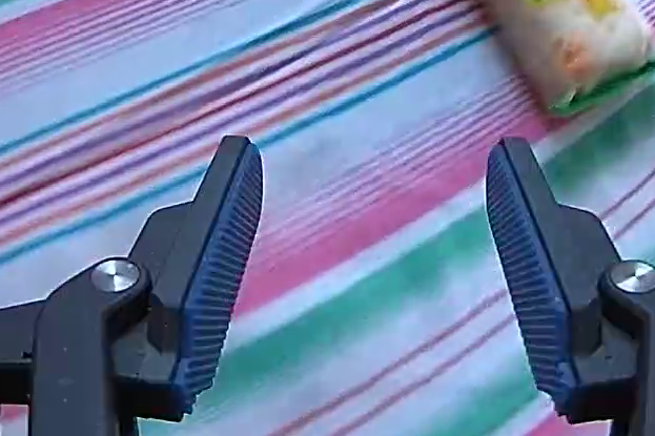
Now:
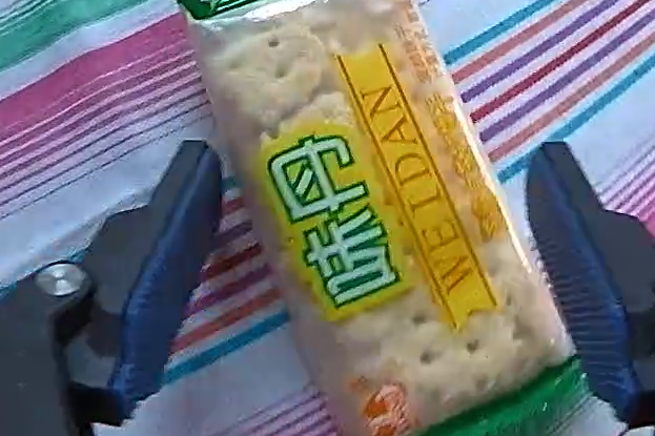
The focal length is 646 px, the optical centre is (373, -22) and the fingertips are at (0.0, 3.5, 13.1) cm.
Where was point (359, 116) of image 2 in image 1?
out of view
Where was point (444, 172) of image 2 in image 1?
out of view
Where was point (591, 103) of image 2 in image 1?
out of view
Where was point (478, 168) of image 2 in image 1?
out of view
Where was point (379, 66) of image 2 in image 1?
out of view
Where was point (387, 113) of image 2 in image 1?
out of view
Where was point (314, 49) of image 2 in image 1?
out of view
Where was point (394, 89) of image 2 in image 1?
out of view
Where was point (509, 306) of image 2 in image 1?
[624, 13]
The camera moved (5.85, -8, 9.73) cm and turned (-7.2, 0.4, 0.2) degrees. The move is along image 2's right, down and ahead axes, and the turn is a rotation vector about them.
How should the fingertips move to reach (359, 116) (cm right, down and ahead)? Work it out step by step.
In image 1: out of view, so can't triangulate
Depth by eye ≈ 12.2 cm
Right of the camera = (x - centre x) * depth / focal length = (359 - 373) * 12.2 / 646 = -0.3 cm
Down from the camera = (y - centre y) * depth / focal length = (116 - (-22)) * 12.2 / 646 = 2.6 cm
Offset = (right, down, depth) - fingertips = (-0.3, 2.6, 12.2) - (0.0, 3.5, 13.1) = (-0.3, -0.9, -0.9) cm
Between the fingers? maybe
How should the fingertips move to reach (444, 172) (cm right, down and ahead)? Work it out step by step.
In image 1: out of view, so can't triangulate
Depth by eye ≈ 12.1 cm
Right of the camera ≈ 1.4 cm
Down from the camera ≈ 3.8 cm
Offset = (right, down, depth) - fingertips = (1.4, 3.8, 12.1) - (0.0, 3.5, 13.1) = (1.4, 0.3, -1.0) cm
Between the fingers? yes
